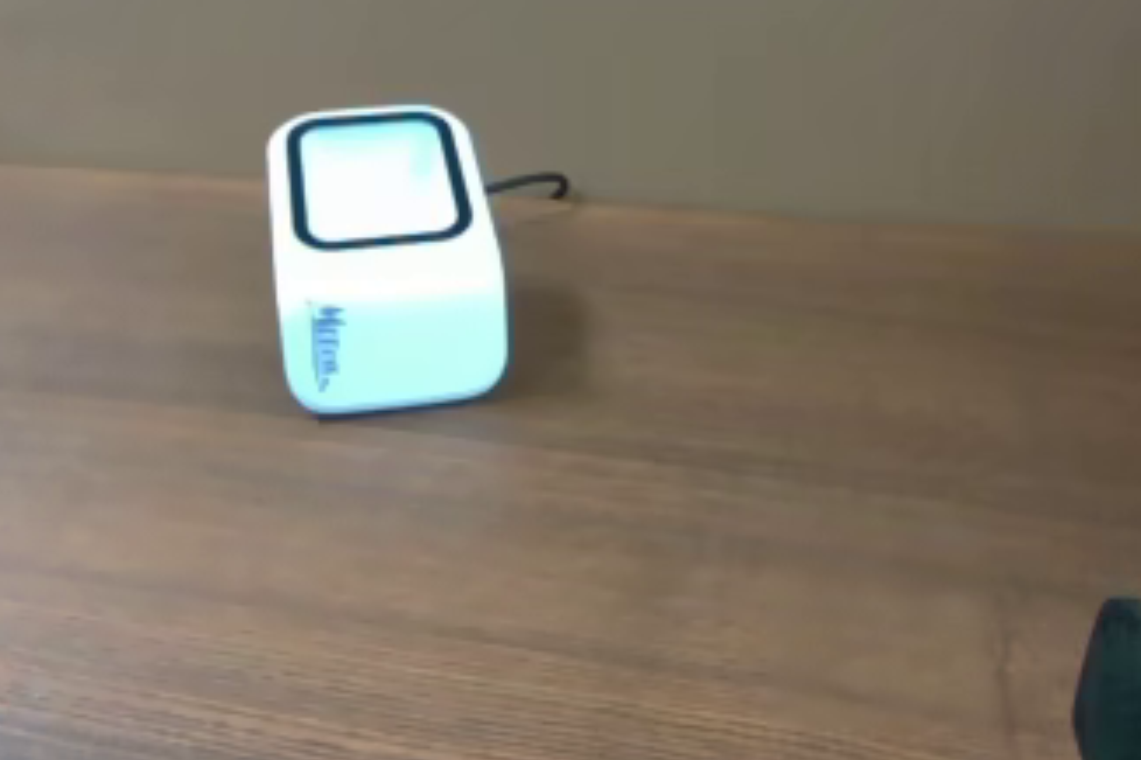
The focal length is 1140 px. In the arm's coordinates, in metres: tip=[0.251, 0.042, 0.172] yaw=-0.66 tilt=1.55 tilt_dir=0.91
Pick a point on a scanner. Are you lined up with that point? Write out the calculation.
Scanner: at (386, 260)
Where the gripper would land if it went straight down: below the picture
Gap right in the picture ≈ -0.058 m
Gap up in the picture ≈ 0.324 m
Picture right, in the arm's axes = (cos(yaw), sin(yaw)) = (cos(-0.66), sin(-0.66)) = (0.790, -0.613)
Picture up, in the arm's axes = (-sin(yaw), cos(yaw)) = (0.613, 0.790)
Move = gap right · picture right + gap up · picture up = -0.058 · (0.790, -0.613) + 0.324 · (0.613, 0.790) = (0.153, 0.292) m
New position = tip + move = (0.251, 0.042) + (0.153, 0.292) = (0.404, 0.334) m
Distance to move = √(0.153² + 0.292²) = 0.330 m
Lined up (within 0.02 m)? 0.330 ≥ 0.02, so no
